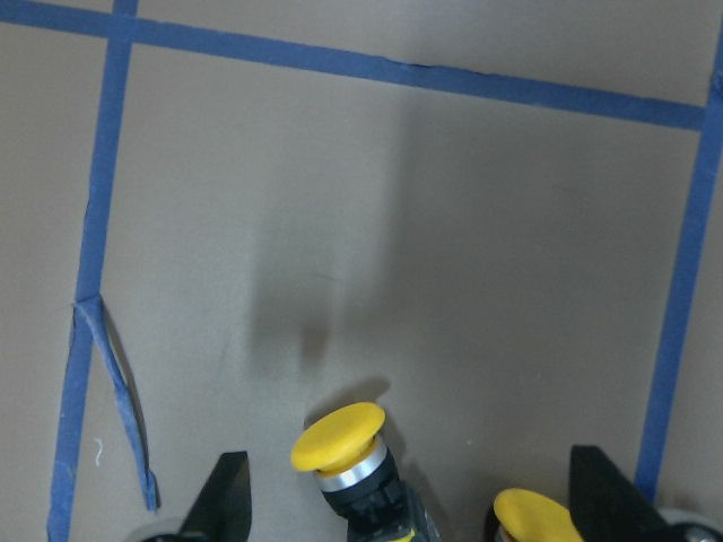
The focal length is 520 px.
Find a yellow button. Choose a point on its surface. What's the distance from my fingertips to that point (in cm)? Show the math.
Where the fingertips would meet: pixel (405, 460), depth ≈ 16.0 cm
Yellow button: pixel (340, 439), depth ≈ 18.5 cm
Forward = object depth - fingertip depth = 18.5 - 16.0 = 2.5 cm
Right of the fingertips ≈ -2.1 cm
Down from the fingertips ≈ 0.1 cm
Distance = sqrt(forward^2 + right^2 + down^2) = sqrt(2.5^2 + (-2.1)^2 + 0.1^2) = 3.3 cm
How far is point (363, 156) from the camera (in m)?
0.211
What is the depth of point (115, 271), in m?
0.215
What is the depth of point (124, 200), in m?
0.213
